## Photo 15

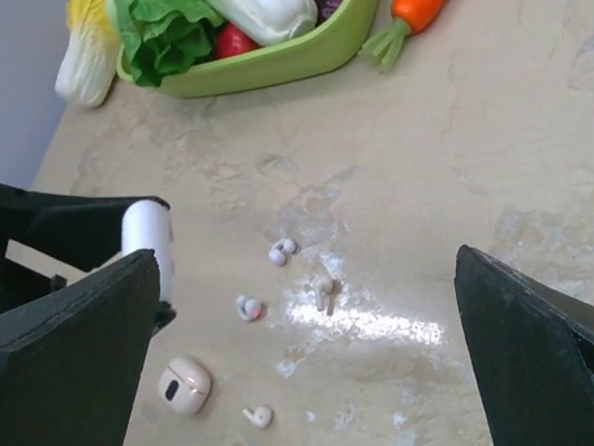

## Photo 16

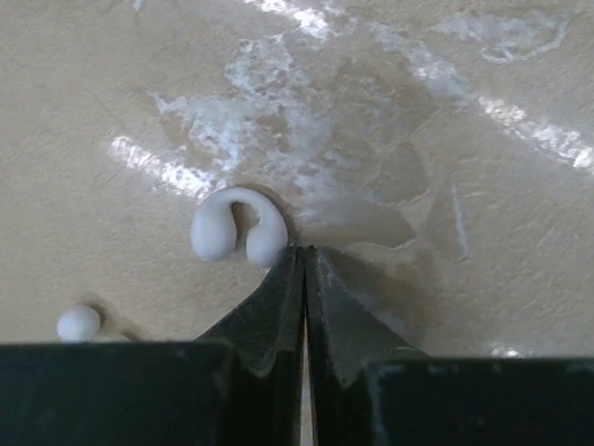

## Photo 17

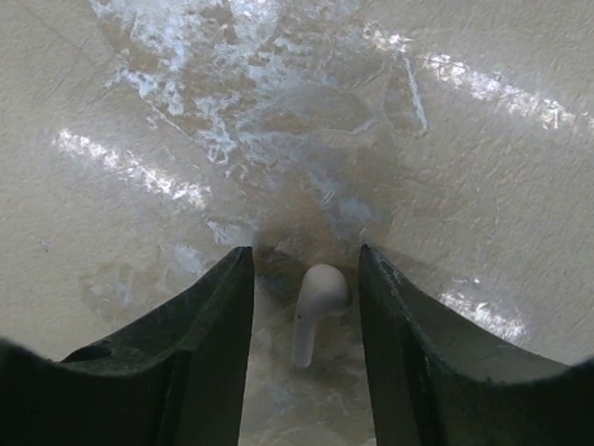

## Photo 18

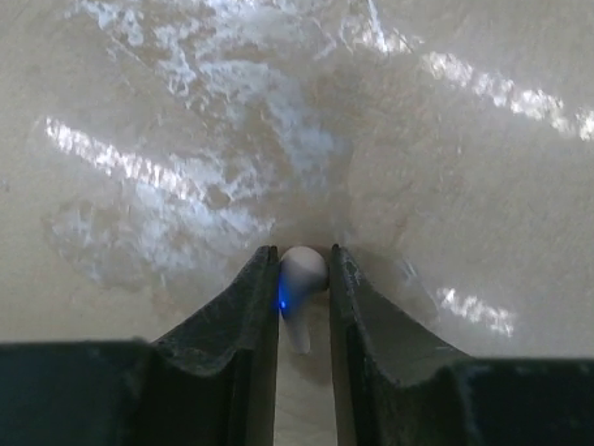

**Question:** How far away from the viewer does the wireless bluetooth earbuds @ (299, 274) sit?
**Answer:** Close to 14.6 cm.

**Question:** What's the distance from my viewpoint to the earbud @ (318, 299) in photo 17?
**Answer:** The earbud @ (318, 299) in photo 17 sits about 14.9 cm away.

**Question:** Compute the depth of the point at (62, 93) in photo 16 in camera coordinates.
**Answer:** 16.3 cm from the camera.

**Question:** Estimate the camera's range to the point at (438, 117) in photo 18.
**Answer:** It's about 14.1 cm away.

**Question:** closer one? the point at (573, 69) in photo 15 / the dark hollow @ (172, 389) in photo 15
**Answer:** It's the point at (573, 69) in photo 15.

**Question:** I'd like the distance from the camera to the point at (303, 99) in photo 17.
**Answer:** Roughly 14.4 cm.

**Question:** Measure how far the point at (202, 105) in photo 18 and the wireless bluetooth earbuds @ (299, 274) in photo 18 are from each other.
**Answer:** Close to 5.7 cm.

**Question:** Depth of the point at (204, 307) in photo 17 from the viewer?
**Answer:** It's 9.8 cm away.

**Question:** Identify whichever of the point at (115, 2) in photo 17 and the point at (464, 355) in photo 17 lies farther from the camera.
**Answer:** That would be the point at (115, 2) in photo 17.

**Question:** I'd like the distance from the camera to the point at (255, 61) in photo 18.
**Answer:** 14.4 cm from the camera.

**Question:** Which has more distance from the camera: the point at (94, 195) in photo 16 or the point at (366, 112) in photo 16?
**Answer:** The more distant is the point at (94, 195) in photo 16.

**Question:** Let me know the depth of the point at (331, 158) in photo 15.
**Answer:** About 52.0 cm from the camera.

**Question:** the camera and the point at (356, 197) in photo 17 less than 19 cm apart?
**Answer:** yes

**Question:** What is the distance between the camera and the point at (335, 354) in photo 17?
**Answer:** Estimated at 16.2 cm.

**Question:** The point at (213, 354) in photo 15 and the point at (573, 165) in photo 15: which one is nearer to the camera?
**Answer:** Closer: the point at (573, 165) in photo 15

